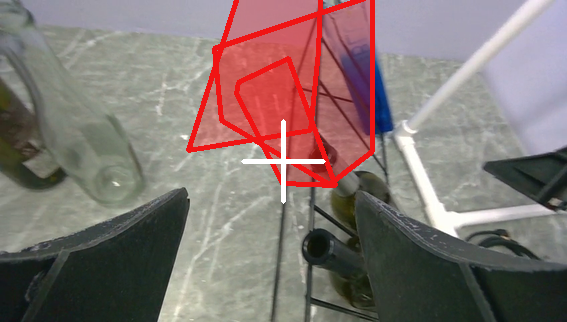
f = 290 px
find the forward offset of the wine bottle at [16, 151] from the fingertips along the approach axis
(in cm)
14 centimetres
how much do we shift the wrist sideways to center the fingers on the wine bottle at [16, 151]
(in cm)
left: 31 centimetres
